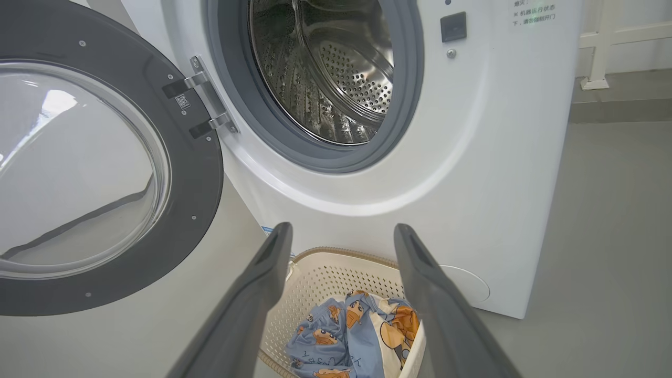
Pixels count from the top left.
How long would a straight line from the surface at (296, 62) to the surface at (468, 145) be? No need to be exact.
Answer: 505 mm
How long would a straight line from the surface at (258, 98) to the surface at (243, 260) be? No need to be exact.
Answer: 528 mm
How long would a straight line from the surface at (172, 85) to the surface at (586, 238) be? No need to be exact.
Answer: 831 mm
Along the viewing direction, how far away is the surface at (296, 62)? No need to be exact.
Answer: 626 mm
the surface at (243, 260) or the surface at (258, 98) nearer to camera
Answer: The surface at (258, 98)
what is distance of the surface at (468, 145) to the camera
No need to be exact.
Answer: 284 mm
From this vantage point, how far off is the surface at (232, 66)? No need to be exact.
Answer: 423 mm
